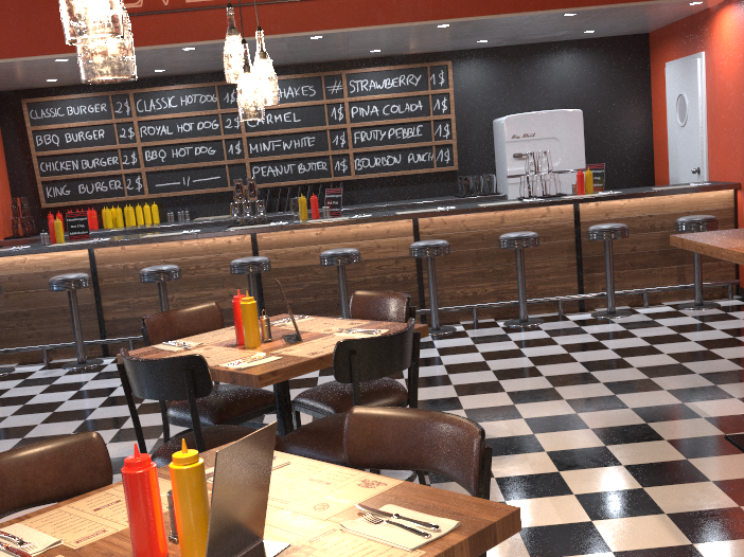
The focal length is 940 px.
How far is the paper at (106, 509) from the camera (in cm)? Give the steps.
Opposite edges: (40, 531), (169, 481)
Actual size ≈ 31.8 cm
Size in the image = √((169 - 40)² + (531 - 481)²) = 138 px
Distance from the camera = focal length × actual size / size in the image = 940 × 31.8 / 138 = 216.6 cm
